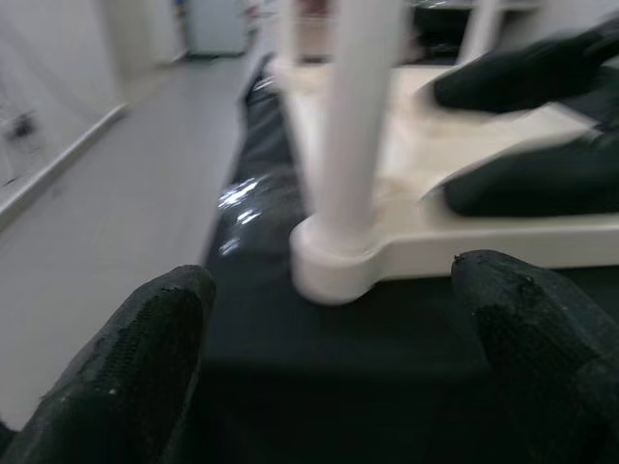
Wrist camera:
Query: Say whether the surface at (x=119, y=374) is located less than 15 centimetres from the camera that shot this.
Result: Yes
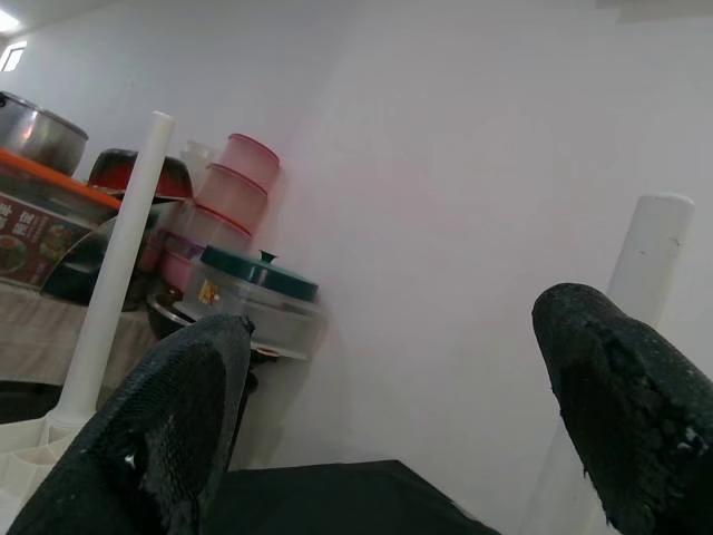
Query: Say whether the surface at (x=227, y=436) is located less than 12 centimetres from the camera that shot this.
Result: Yes
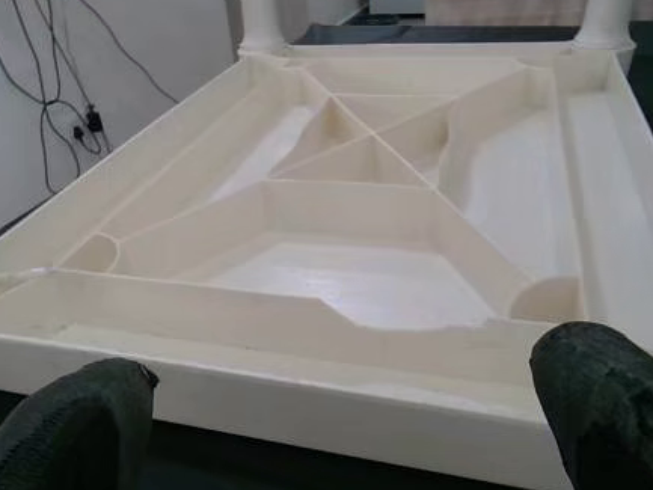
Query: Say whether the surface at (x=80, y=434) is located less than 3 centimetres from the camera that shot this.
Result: No
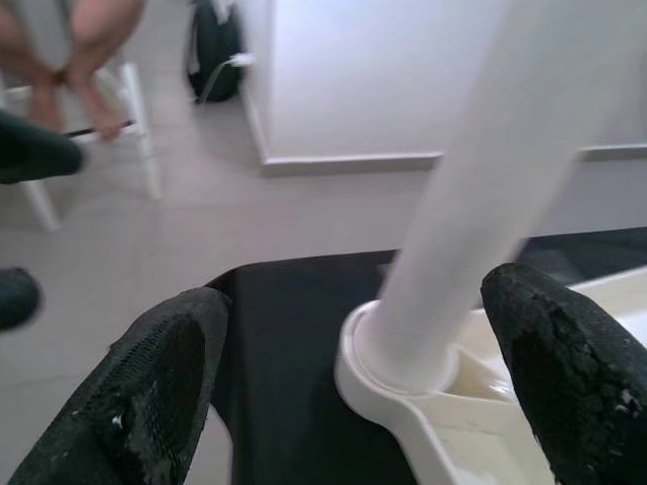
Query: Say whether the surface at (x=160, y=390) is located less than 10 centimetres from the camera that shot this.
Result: Yes
